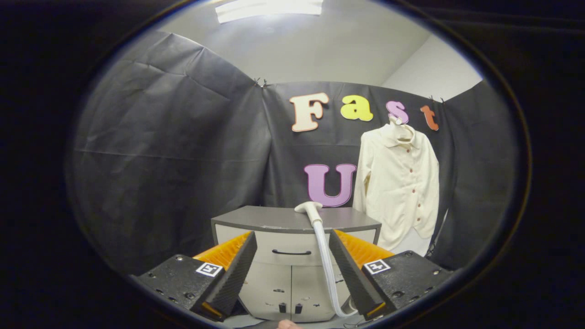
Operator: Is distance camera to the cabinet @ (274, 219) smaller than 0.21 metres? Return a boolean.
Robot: false
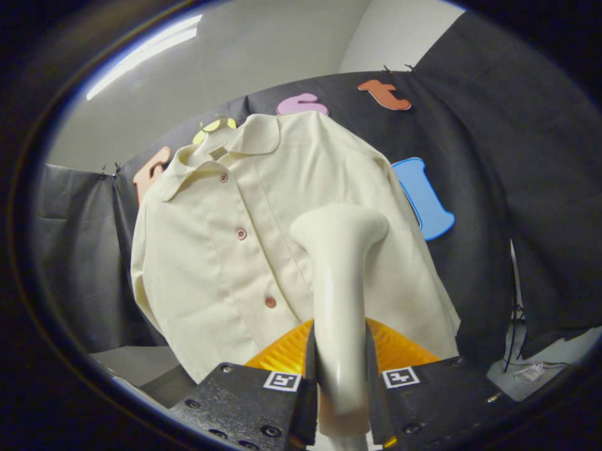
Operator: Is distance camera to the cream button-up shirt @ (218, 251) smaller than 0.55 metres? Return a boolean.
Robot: true
